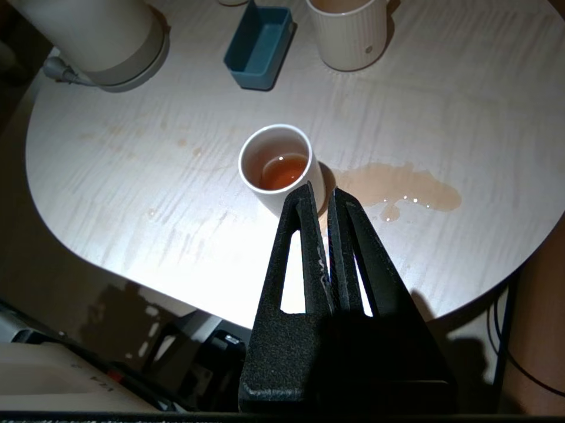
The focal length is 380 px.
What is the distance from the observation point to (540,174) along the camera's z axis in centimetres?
38.3

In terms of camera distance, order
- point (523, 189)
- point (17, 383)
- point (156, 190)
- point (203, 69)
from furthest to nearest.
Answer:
1. point (203, 69)
2. point (156, 190)
3. point (523, 189)
4. point (17, 383)

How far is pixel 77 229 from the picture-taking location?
0.532 meters

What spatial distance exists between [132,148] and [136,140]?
0.046 ft

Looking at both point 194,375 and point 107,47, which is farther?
point 194,375

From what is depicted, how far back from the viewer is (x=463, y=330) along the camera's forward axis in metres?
0.697

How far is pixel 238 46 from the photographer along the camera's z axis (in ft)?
1.699

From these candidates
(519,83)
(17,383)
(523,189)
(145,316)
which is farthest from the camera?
(145,316)

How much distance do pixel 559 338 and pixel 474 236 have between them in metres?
0.367

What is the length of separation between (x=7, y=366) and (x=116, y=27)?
0.431m

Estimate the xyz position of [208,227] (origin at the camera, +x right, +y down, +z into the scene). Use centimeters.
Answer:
(-9.2, 1.9, 47.1)

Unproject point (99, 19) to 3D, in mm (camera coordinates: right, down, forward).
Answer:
(-241, -253, 504)

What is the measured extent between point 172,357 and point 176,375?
5.6 centimetres

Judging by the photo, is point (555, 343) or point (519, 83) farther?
point (555, 343)

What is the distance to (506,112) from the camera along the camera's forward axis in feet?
1.379

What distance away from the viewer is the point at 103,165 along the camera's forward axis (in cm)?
56.0

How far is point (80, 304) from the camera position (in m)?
1.508

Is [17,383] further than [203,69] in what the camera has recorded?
No

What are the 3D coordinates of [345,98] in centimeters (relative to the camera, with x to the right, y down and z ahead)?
(8.1, -14.6, 48.7)

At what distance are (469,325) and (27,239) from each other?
1.834m

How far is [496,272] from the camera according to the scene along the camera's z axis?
0.361 m

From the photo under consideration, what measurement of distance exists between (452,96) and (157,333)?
120.2 centimetres

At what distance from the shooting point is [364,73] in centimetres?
49.3
